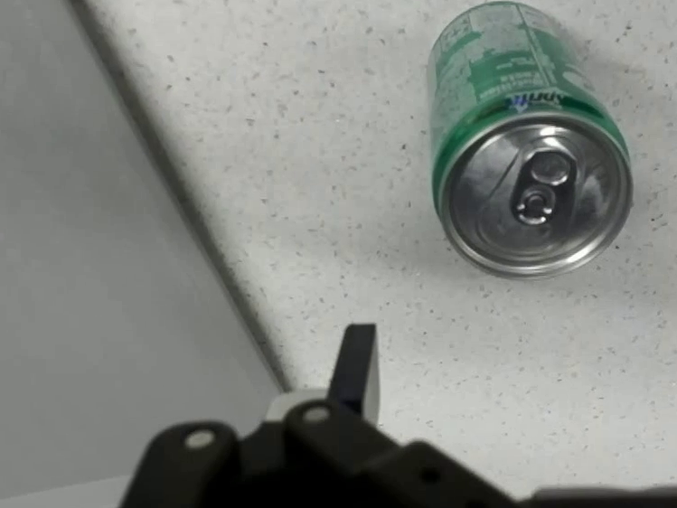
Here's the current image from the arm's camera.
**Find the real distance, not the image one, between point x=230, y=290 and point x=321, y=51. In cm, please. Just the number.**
13.0

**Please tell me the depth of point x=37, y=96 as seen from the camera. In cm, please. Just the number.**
28.4

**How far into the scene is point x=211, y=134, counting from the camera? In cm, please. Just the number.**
28.9

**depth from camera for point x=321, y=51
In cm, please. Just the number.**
26.5

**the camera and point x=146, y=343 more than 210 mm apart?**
Yes.

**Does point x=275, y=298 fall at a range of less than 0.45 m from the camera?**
Yes.

